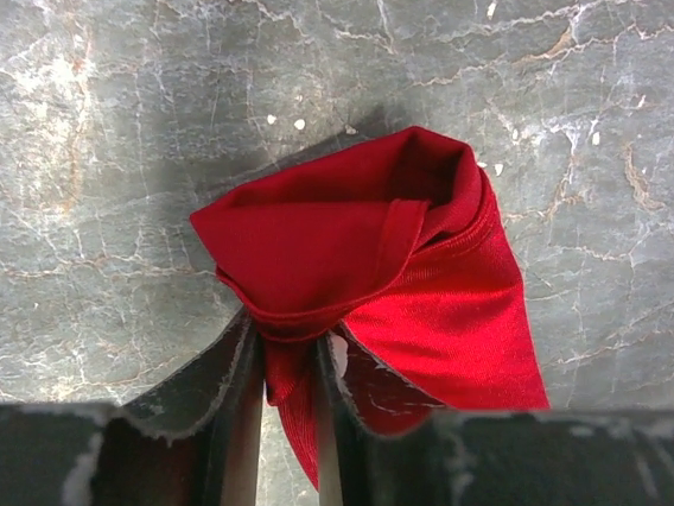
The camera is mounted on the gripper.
Input: Next, the distance between the spot at x=45, y=216 and the napkin at x=351, y=234. Use m. Answer in a sentence.
Output: The direct distance between the spot at x=45, y=216 and the napkin at x=351, y=234 works out to 0.076 m.
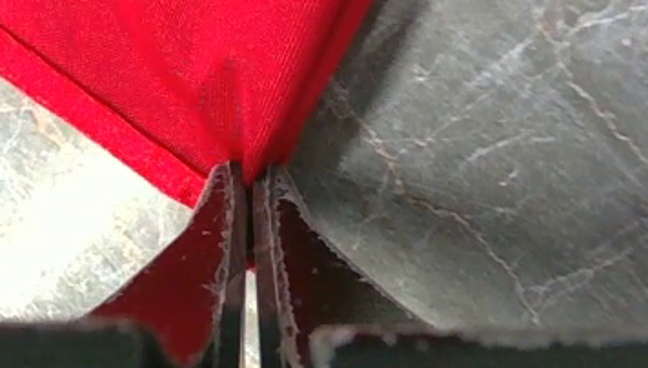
Input: Next, the distance between the spot at x=568, y=172 and the spot at x=350, y=177. Use m. Answer in a sentence.
Output: The direct distance between the spot at x=568, y=172 and the spot at x=350, y=177 works out to 0.038 m.
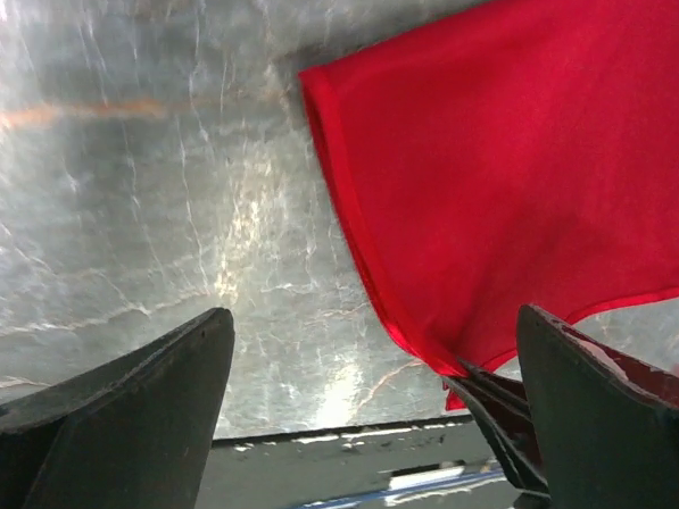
Input: Next, the distance between the spot at x=435, y=428 and the napkin at x=526, y=174. Use m. Answer in a sentence.
Output: The direct distance between the spot at x=435, y=428 and the napkin at x=526, y=174 works out to 0.190 m.
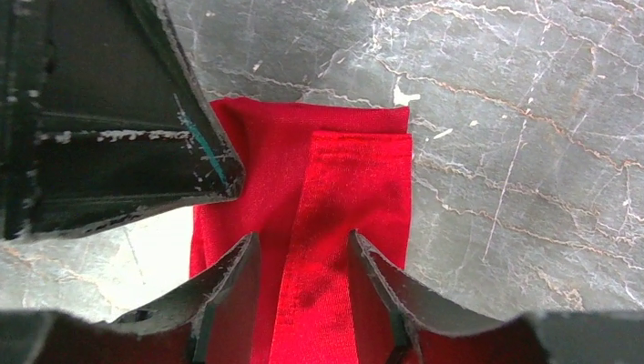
Input: Next, the distance between the napkin at x=352, y=183 and the spot at x=269, y=104. Use m. Answer in a sentence.
Output: The direct distance between the napkin at x=352, y=183 and the spot at x=269, y=104 works out to 0.049 m.
